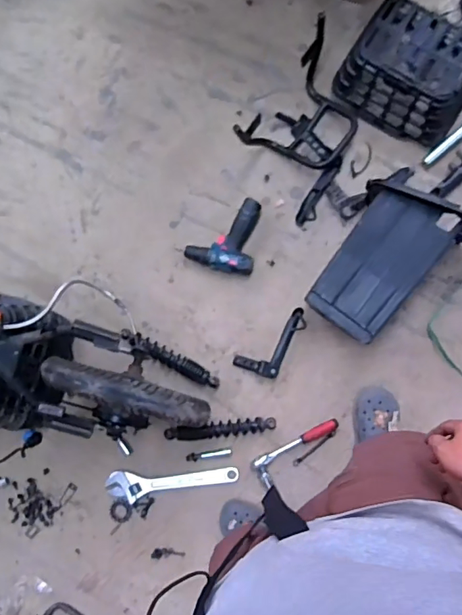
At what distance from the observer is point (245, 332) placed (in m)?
1.360

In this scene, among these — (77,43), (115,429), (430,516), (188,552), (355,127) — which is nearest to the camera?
(430,516)

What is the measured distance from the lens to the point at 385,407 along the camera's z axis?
122.3cm

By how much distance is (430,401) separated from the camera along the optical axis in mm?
1274

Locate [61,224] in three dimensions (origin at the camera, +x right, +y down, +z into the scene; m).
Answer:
(-0.452, -0.204, 1.449)

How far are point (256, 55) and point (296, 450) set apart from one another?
3.334 ft

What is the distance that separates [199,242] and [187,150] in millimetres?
242

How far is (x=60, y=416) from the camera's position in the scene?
3.643 feet

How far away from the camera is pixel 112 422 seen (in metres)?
1.113

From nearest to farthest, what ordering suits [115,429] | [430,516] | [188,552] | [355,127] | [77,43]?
[430,516] → [115,429] → [188,552] → [355,127] → [77,43]

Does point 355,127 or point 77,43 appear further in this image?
point 77,43

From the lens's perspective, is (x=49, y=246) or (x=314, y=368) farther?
(x=49, y=246)

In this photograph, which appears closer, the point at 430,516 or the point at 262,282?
the point at 430,516

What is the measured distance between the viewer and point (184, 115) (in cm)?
146.0

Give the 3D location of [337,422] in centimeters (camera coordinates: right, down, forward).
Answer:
(26.8, 29.5, 125.8)

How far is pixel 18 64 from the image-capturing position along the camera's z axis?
152.7 cm

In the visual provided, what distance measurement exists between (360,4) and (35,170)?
90.9 centimetres

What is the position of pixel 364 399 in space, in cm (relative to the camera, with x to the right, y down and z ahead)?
(32.7, 23.4, 123.8)

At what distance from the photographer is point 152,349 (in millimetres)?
1316

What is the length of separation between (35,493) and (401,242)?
1090mm

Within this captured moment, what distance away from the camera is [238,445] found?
1.277 metres

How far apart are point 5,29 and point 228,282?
35.28 inches

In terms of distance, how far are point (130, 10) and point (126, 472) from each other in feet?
3.922
